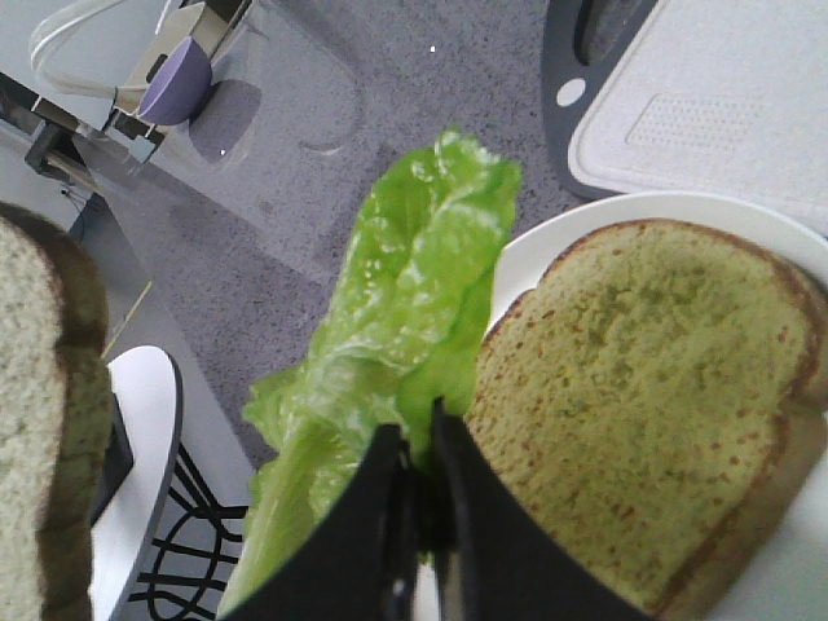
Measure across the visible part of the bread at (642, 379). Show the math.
Actual size: about 10.2 cm
Endpoints: (530, 291), (791, 497)
Apparent size = sqrt((791 - 530)^2 + (497 - 291)^2) = 333 px
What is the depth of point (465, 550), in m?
0.073
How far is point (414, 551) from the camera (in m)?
0.095
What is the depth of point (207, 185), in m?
0.673
